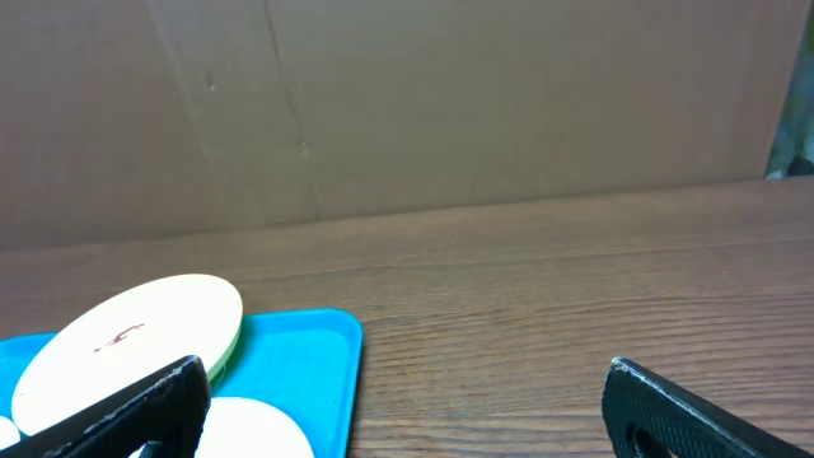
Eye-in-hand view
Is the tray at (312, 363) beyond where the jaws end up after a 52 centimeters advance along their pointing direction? Nope
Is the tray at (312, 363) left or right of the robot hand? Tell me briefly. Confirmed: left.
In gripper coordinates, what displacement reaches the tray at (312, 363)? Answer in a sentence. It's 8.1 centimeters to the left, 18.7 centimeters down and 20.7 centimeters forward in the gripper's frame.
